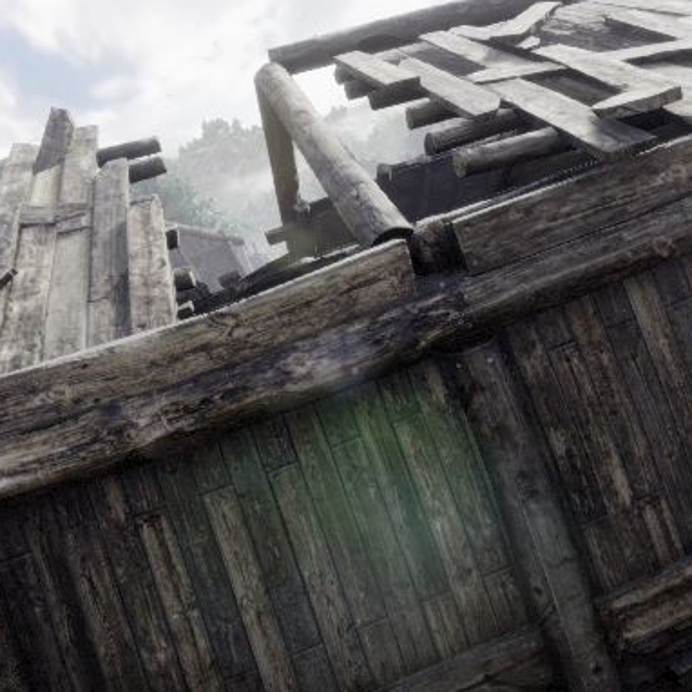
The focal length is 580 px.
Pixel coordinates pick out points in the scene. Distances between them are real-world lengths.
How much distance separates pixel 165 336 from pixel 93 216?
302 centimetres

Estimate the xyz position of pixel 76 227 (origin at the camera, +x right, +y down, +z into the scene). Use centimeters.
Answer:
(-294, -130, 605)

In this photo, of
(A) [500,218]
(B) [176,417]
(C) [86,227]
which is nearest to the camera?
(B) [176,417]

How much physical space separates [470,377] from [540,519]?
1085 mm

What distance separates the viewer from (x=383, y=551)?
4.25 m

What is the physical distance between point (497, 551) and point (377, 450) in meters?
1.12

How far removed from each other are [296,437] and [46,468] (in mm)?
1662

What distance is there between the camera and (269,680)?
419 cm

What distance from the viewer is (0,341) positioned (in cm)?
500

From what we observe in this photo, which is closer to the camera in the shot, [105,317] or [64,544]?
[64,544]

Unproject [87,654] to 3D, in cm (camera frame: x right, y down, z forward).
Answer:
(-176, 207, 401)

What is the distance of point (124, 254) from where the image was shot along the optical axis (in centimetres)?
566

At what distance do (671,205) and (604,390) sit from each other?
1442mm

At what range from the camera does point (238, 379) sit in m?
3.94

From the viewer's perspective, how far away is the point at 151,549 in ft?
13.3

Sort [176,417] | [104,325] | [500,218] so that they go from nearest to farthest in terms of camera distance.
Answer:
[176,417] < [500,218] < [104,325]

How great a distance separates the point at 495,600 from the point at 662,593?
1224 millimetres

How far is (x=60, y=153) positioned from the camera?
23.4 ft

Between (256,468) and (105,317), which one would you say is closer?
(256,468)

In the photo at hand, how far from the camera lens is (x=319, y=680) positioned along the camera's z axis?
425 cm

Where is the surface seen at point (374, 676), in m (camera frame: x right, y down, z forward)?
(0.18, 2.30, 4.31)

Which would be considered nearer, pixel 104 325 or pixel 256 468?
pixel 256 468

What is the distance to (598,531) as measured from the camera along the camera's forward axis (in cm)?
445
